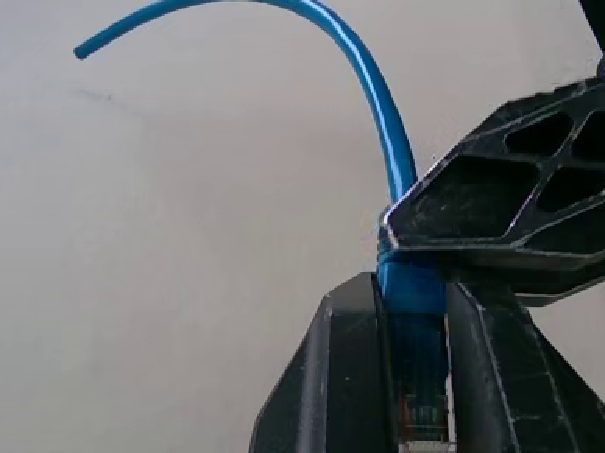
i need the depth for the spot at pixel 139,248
approx. 8.1 inches
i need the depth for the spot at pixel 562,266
approx. 3.3 inches
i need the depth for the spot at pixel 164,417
approx. 6.3 inches
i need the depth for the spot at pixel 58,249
approx. 7.9 inches
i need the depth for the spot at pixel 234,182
approx. 9.3 inches
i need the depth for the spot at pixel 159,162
approx. 9.5 inches
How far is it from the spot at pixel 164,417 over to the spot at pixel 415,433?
approx. 3.8 inches
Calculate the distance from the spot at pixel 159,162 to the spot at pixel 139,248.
approx. 1.9 inches
